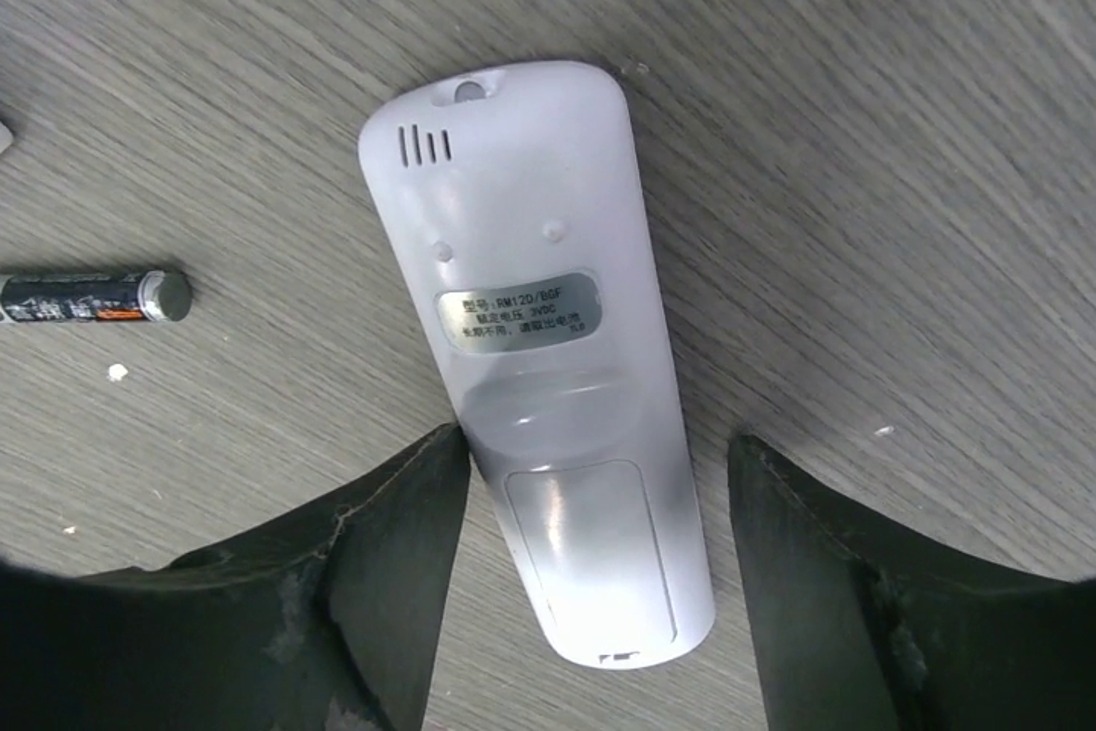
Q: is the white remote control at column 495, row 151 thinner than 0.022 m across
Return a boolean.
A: False
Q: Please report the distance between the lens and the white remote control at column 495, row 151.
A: 0.100 m
